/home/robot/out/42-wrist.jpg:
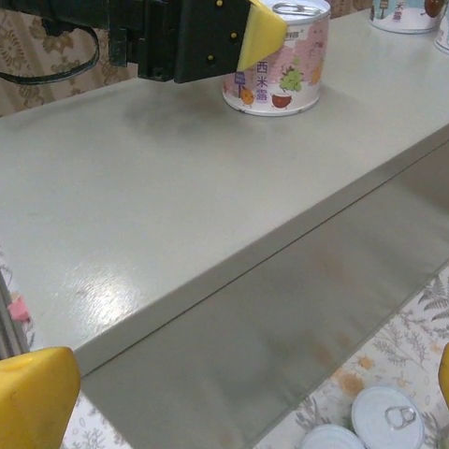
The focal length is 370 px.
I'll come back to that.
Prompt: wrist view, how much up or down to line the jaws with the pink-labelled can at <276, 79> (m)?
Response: 0.057 m up

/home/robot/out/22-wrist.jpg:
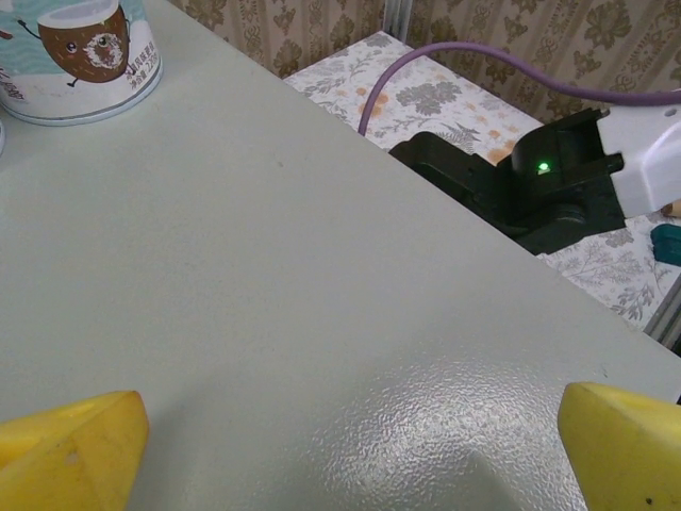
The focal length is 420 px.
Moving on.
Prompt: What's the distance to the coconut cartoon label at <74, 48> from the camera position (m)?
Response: 0.158 m

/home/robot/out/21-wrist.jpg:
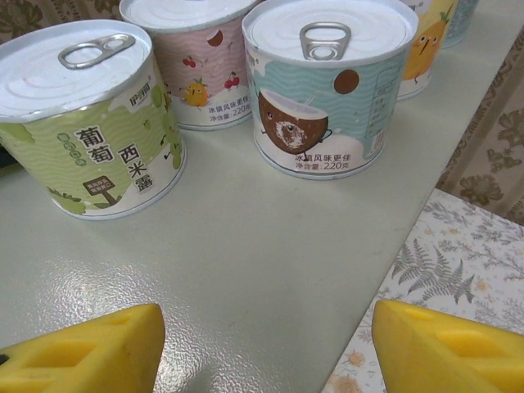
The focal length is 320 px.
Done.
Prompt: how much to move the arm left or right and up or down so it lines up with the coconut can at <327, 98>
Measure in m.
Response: 0.025 m right, 0.053 m up

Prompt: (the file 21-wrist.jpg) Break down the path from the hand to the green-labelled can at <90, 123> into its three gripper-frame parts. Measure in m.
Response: 0.065 m left, 0.047 m up, 0.048 m forward

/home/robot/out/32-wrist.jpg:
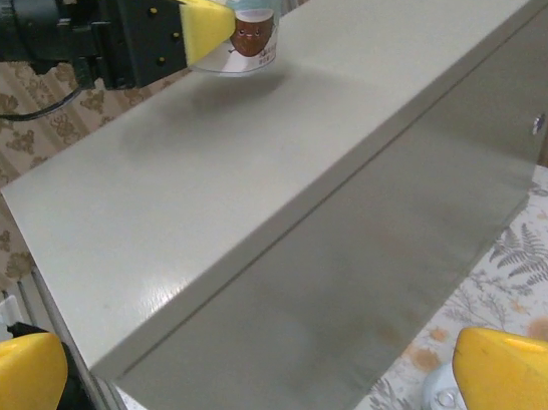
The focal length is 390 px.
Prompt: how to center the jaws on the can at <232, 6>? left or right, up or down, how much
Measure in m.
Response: 0.013 m left, 0.079 m up

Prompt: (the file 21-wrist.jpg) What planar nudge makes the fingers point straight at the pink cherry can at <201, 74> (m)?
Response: 0.033 m left, 0.059 m up

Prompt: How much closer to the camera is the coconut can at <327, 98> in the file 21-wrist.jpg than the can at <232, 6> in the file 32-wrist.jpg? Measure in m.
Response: 0.109 m

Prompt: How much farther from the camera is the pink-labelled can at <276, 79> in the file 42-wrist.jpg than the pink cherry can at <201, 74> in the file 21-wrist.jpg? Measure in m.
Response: 0.073 m

